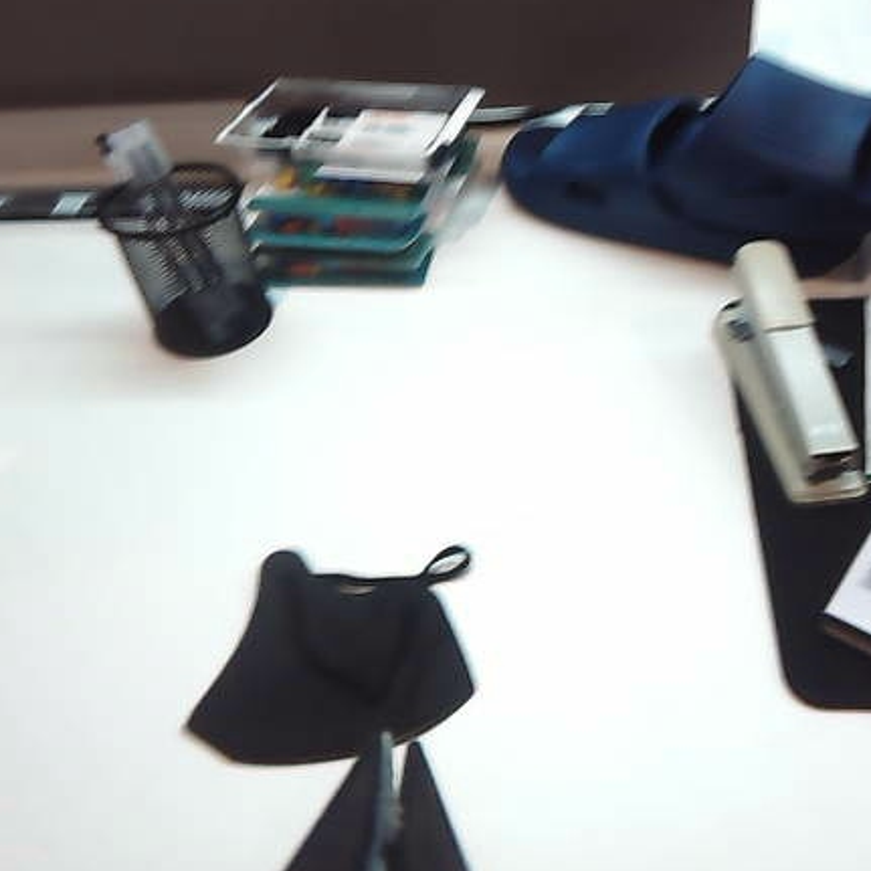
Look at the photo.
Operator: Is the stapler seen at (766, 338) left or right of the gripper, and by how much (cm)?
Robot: 15.5 cm right
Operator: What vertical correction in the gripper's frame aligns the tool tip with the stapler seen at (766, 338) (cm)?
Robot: 14.6 cm down
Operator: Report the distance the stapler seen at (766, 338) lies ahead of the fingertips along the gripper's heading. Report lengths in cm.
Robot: 38.1 cm
